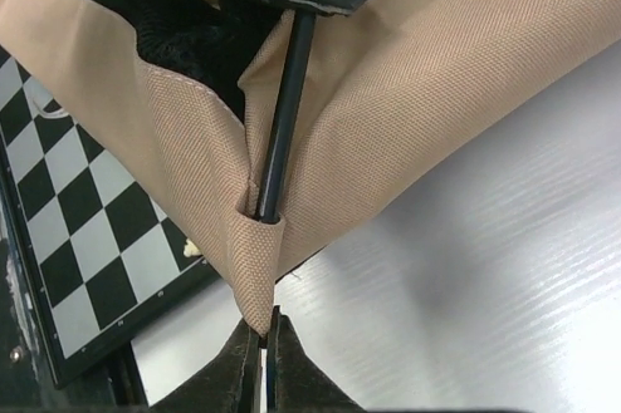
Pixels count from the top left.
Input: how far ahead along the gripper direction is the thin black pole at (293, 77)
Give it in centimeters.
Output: 3.9 cm
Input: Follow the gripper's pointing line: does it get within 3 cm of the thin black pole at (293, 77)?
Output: No
